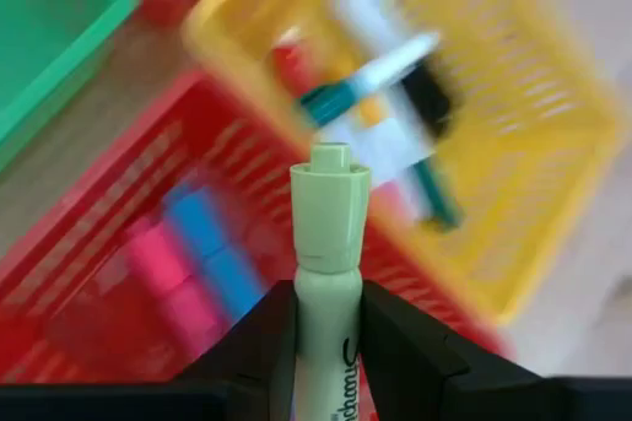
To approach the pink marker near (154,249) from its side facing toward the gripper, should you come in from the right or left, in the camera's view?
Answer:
right
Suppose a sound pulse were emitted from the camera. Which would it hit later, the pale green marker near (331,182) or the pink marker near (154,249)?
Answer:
the pink marker
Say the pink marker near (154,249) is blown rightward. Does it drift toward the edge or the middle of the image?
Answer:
the middle
